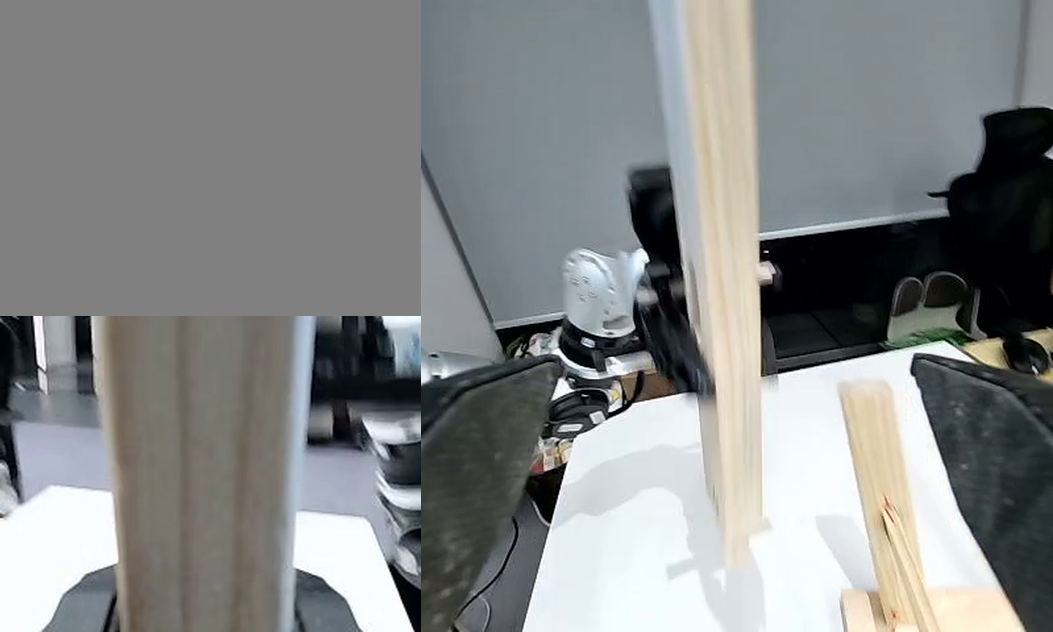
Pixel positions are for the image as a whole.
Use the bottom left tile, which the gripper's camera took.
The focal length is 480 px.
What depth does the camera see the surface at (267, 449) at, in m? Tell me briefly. Seen from the camera, the surface at (267, 449) lies at a depth of 0.06 m.
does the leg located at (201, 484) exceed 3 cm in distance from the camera yes
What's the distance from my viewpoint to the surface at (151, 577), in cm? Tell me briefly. From where the picture was taken, the surface at (151, 577) is about 6 cm away.
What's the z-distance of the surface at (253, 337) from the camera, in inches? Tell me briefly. The camera is separated from the surface at (253, 337) by 2 in.
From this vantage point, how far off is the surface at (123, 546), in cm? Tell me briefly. In camera coordinates, the surface at (123, 546) has a depth of 6 cm.
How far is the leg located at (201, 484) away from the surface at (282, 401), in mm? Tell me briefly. The leg located at (201, 484) and the surface at (282, 401) are 14 mm apart.
